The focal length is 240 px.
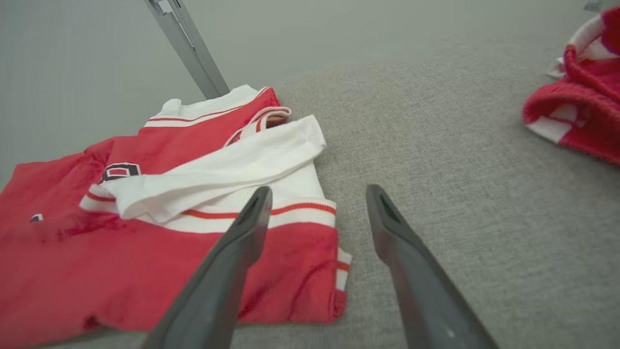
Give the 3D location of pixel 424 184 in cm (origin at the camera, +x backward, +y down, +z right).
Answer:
(-13.5, 0.7, 6.5)

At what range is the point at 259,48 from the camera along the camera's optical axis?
57.1 cm

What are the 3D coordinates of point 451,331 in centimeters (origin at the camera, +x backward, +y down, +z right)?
(-5.4, 3.7, 3.3)

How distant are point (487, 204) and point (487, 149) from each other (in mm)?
41

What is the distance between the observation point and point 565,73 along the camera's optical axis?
16.2 centimetres

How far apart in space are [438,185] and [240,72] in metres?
0.598

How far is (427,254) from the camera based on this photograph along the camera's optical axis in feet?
0.236

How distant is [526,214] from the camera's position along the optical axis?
4.35 inches

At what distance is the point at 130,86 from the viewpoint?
2.006 feet

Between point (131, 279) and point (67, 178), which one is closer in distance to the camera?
point (131, 279)

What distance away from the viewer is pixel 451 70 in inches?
8.35

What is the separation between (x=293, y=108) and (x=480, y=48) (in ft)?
0.639

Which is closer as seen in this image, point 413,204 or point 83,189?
point 413,204

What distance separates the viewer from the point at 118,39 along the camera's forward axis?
0.535m

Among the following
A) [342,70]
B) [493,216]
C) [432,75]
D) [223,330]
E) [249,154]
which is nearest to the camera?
[223,330]

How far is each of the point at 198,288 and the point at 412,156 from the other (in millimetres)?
136

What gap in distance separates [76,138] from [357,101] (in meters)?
0.903

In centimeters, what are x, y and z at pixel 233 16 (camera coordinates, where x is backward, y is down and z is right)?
(-52.2, -34.8, -16.9)

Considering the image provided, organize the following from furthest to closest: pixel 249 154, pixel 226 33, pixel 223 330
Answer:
1. pixel 226 33
2. pixel 249 154
3. pixel 223 330

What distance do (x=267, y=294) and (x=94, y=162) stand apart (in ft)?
0.859

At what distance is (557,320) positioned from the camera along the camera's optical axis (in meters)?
0.083

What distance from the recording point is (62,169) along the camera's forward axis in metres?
0.261

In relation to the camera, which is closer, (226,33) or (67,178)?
(67,178)
